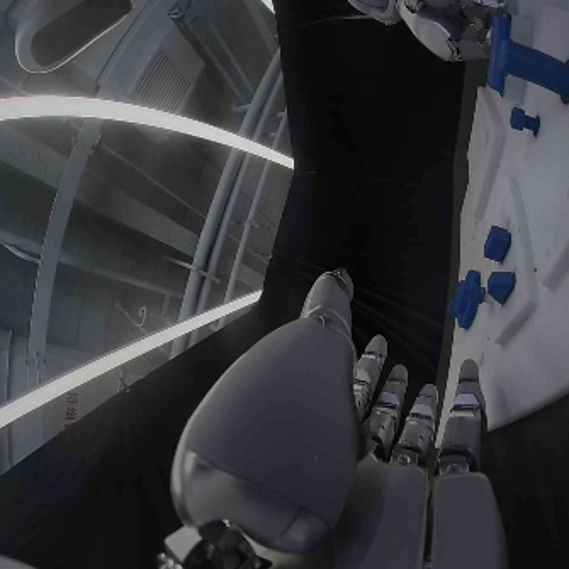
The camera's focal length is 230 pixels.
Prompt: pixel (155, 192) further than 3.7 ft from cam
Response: yes

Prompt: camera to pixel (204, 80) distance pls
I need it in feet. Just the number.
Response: 7.1

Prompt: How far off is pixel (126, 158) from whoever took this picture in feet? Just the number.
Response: 5.8

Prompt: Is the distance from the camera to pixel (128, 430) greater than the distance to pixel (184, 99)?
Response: no

